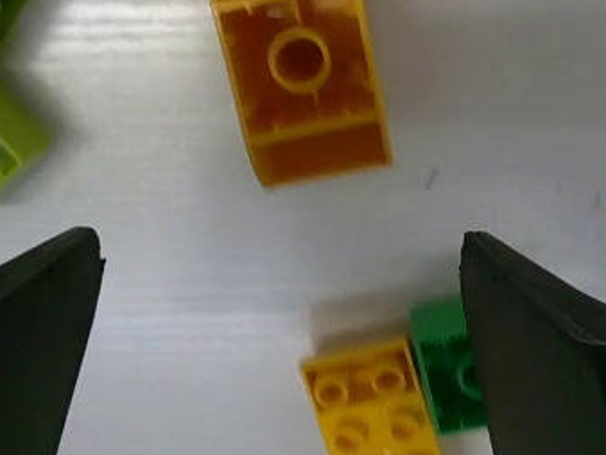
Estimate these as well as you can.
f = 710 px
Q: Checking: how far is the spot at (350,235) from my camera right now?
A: 0.206 meters
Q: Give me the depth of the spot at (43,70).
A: 0.195 meters
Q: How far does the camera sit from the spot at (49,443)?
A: 0.127 meters
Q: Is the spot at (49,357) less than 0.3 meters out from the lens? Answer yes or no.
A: Yes
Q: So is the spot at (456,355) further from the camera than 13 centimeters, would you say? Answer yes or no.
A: Yes
